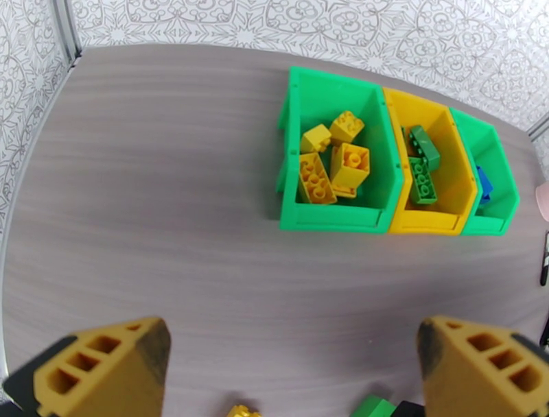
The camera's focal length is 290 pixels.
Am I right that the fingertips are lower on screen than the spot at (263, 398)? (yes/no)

no

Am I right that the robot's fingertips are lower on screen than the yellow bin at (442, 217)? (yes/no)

yes

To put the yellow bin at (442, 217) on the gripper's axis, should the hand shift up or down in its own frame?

down

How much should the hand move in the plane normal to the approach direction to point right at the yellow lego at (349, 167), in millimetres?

right by 66 / down by 25

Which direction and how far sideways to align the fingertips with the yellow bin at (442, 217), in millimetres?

right by 189

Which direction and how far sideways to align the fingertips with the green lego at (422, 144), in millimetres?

right by 189

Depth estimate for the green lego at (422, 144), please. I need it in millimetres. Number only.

364

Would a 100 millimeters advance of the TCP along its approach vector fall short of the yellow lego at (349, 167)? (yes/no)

yes

